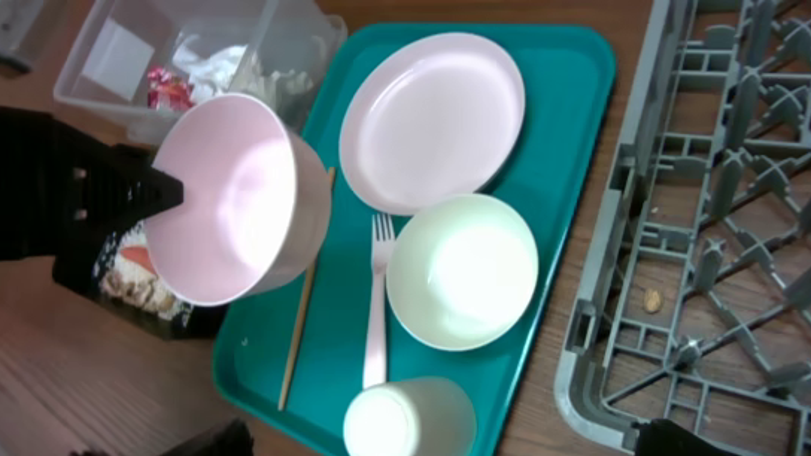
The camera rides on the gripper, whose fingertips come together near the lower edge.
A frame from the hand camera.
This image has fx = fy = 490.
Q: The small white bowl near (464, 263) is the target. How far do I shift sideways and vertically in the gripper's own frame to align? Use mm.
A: 15 mm right and 96 mm down
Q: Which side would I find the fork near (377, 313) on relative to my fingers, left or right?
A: left
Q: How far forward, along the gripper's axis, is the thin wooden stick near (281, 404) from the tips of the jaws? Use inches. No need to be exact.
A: approximately 11 in
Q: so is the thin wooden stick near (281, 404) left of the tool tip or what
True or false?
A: true
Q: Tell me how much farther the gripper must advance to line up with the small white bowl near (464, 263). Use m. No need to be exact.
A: approximately 0.30 m
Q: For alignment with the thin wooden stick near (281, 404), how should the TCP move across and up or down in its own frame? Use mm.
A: 152 mm left and 230 mm down
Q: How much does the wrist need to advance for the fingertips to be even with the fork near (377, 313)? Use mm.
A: approximately 297 mm
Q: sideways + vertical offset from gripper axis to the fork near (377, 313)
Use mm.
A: 60 mm left and 143 mm down
